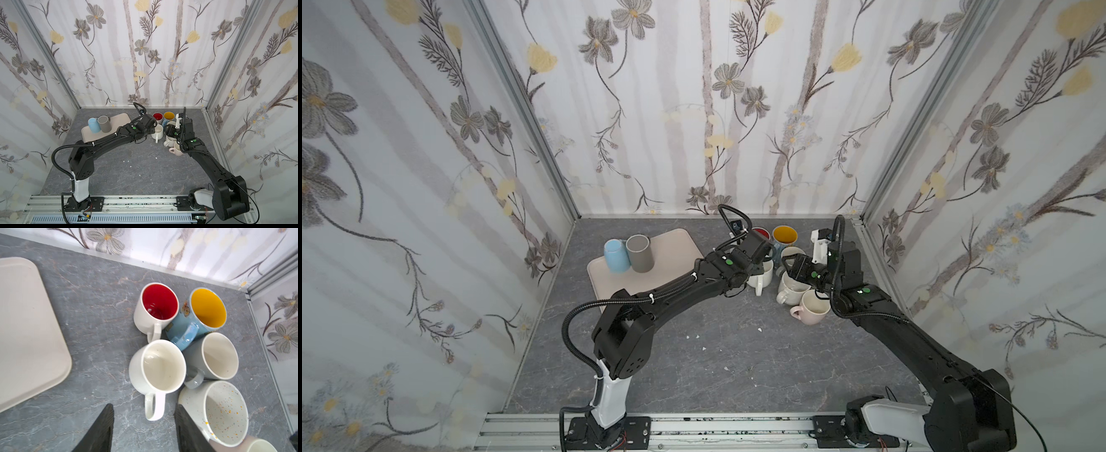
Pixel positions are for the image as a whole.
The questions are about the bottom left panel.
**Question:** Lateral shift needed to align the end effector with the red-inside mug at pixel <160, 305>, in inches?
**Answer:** 1.5 inches right

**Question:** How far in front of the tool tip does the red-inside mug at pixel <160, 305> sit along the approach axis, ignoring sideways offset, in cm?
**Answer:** 23.8 centimetres

